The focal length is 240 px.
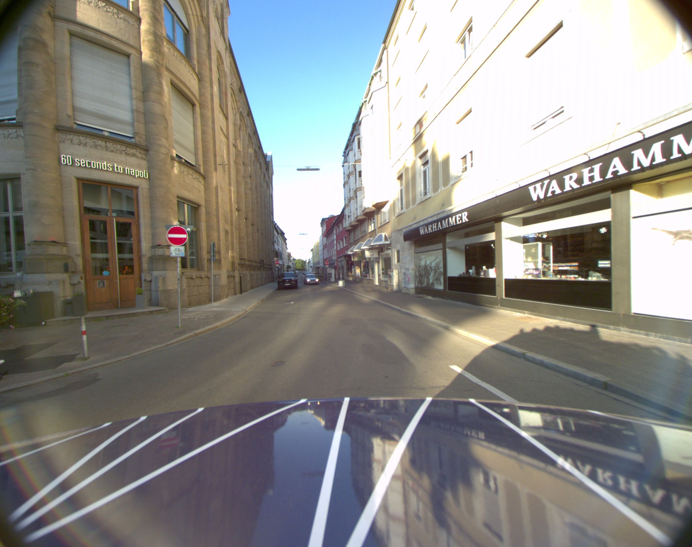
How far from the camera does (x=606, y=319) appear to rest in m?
5.27

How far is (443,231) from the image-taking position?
10.2 m

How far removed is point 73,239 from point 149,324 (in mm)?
4505

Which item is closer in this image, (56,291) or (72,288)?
(56,291)

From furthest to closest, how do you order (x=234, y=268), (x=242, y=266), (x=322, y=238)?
(x=322, y=238), (x=242, y=266), (x=234, y=268)

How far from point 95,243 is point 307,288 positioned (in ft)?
53.1

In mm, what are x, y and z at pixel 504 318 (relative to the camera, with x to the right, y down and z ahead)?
(4945, 1337, 7669)

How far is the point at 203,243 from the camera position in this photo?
13.6 meters

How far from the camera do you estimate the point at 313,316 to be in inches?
370

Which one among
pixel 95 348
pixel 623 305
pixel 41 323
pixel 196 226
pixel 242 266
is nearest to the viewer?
pixel 623 305

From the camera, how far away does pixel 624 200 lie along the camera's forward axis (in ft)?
16.2

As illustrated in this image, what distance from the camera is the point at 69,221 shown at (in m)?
9.02

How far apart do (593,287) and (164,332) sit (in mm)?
11565

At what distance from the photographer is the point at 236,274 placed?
58.2ft

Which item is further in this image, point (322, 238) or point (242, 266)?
point (322, 238)

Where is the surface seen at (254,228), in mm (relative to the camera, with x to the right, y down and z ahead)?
(-10646, -5468, 27700)

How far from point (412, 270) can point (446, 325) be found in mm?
7104

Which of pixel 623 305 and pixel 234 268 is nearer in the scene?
pixel 623 305

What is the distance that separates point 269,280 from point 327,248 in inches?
987

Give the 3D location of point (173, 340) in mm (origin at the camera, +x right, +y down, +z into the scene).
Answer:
(-4836, 1789, 6749)

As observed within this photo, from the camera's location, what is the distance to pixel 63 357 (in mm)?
5642

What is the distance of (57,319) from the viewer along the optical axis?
8435 millimetres

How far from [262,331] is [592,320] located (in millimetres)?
8467
